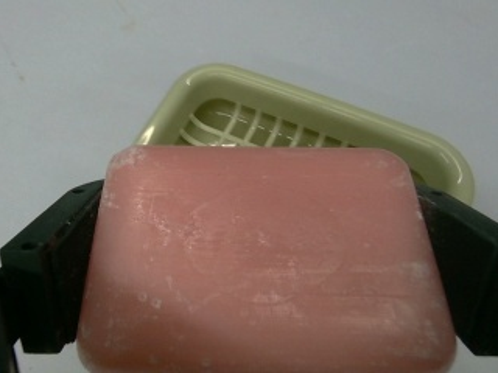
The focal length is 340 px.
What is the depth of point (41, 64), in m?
0.203
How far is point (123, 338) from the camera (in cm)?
6.1
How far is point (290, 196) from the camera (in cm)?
7.4
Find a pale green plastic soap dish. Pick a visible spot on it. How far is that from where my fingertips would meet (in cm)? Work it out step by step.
Where the fingertips would meet: at (250, 206), depth ≈ 11.2 cm
Pale green plastic soap dish: at (227, 106), depth ≈ 15.6 cm
Forward = object depth - fingertip depth = 15.6 - 11.2 = 4.4 cm
Right of the fingertips ≈ -0.7 cm
Down from the fingertips ≈ -4.3 cm
Total distance = √(forward² + right² + down²) = √(4.4² + (-0.7)² + (-4.3)²) = 6.2 cm
